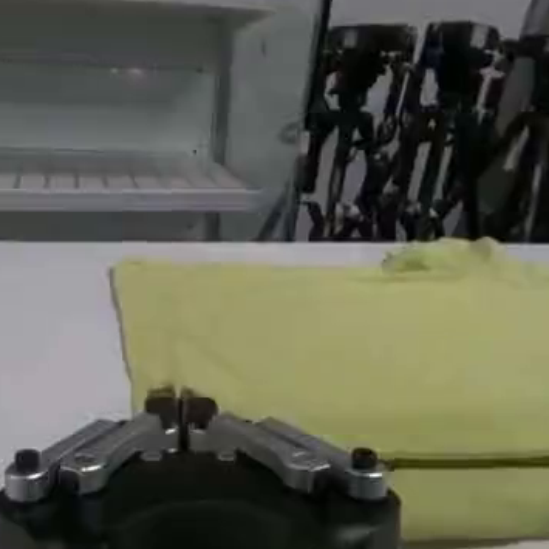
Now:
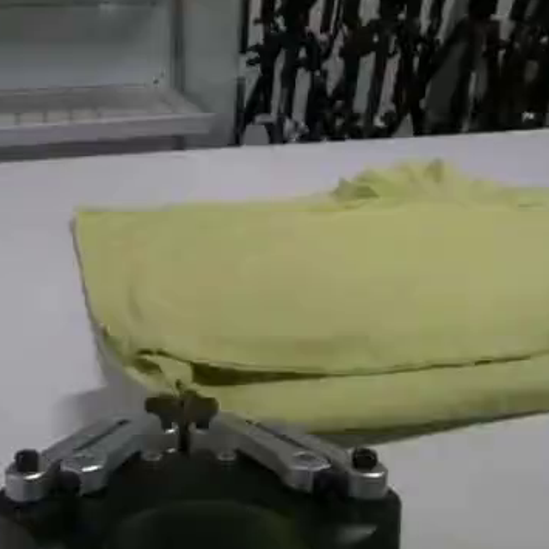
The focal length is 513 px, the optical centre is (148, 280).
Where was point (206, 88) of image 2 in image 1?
[248, 163]
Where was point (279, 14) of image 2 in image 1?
[332, 93]
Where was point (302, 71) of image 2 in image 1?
[356, 153]
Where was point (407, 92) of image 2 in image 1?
[461, 181]
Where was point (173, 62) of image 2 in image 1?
[215, 133]
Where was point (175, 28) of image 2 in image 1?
[219, 99]
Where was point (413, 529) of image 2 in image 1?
out of view
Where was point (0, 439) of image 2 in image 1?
out of view
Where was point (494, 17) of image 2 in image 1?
out of view
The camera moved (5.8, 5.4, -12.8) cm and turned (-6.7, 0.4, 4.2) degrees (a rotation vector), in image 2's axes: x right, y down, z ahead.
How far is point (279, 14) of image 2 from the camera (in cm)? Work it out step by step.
In image 1: (332, 93)
Lens distortion: small
With the camera's turn undone = (332, 93) rotated by (6.7, -0.4, -4.2) degrees = (321, 8)
Shift in x = 321 - 279 = 42 px
Pixels from centre = 321 - 148 = 173 px
Depth = (focal length · move right - pixels from centre · move ahead) / shift = (513 · 5.8 - 173 · (-12.8)) / 42 = (2975.4 - (-2214.4)) / 42 = 5189.8 / 42 = 123.6 cm
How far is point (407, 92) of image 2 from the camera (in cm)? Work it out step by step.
In image 1: (461, 181)
Lens distortion: small
With the camera's turn undone = (461, 181) rotated by (6.7, -0.4, -4.2) degrees = (456, 94)
Shift in x = 456 - 407 = 49 px
Pixels from centre = 456 - 148 = 308 px
Depth = (focal length · move right - pixels from centre · move ahead) / shift = (513 · 5.8 - 308 · (-12.8)) / 49 = (2975.4 - (-3942.4)) / 49 = 6917.8 / 49 = 141.2 cm
